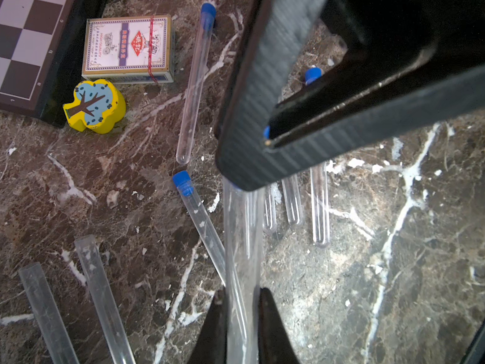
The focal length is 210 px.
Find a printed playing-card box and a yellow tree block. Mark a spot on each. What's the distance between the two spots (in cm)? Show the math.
Printed playing-card box: at (118, 50), depth ≈ 21.0 cm
Yellow tree block: at (95, 110), depth ≈ 20.6 cm
Difference in the image plane ≈ 6.1 cm
Depth difference = 21.0 - 20.6 = 0.4 cm
Straight-line distance = sqrt(difference in the image plane^2 + depth difference^2) = sqrt(6.1^2 + 0.4^2) = 6.1 cm
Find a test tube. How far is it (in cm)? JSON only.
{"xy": [33, 280], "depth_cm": 19.3}
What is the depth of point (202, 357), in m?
0.060
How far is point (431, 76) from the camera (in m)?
0.046
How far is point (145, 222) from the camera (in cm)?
20.4
